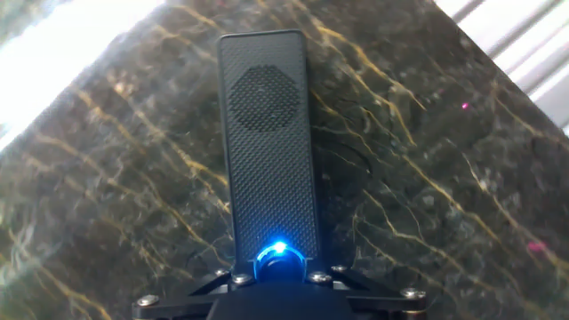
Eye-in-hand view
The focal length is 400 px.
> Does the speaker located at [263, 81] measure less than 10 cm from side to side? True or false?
True
